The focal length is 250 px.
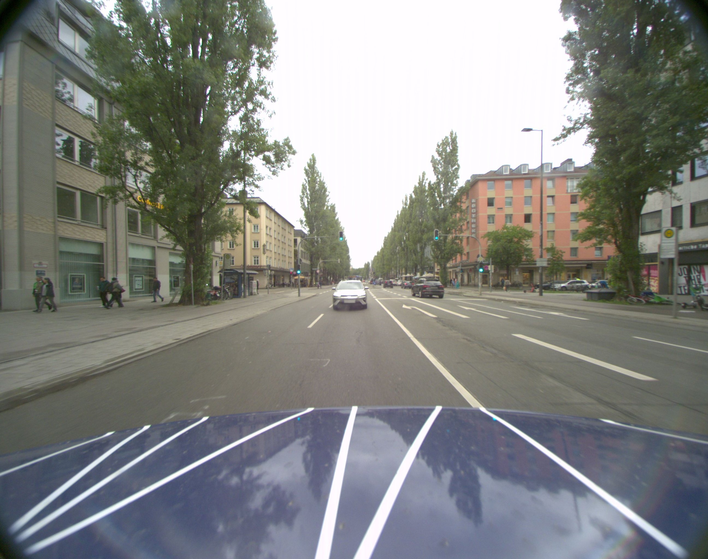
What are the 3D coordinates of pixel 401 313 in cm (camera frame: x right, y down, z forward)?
(211, 142, 1140)

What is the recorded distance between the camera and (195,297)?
50.3ft

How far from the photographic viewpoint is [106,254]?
17.0m

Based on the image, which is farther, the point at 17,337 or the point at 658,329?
the point at 658,329

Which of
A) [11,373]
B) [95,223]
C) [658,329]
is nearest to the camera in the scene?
[11,373]

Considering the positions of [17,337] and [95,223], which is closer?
[17,337]

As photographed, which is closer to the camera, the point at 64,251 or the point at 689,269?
the point at 64,251

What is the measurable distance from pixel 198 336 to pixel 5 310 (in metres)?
14.1

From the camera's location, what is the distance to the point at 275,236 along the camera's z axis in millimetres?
51731

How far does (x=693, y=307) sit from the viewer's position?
12.1 metres

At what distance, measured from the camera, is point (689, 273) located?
710 inches

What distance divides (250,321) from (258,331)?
2789 millimetres

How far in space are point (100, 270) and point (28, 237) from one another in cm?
420

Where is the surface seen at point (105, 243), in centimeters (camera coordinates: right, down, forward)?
(-1707, -264, 1702)

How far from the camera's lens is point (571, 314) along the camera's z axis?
11672 mm

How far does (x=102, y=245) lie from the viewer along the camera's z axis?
1684 cm

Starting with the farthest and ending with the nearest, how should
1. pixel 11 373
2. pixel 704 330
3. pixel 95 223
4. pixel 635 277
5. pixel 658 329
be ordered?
pixel 95 223 > pixel 635 277 > pixel 658 329 > pixel 704 330 > pixel 11 373

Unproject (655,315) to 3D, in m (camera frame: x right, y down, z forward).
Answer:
(12.53, 1.39, 10.37)

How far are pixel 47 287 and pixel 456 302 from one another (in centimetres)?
2223

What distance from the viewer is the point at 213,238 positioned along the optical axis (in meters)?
15.6

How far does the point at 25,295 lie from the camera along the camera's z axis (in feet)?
42.2

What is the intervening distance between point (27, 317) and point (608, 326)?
24.1 metres

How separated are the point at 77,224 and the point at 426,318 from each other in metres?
21.4
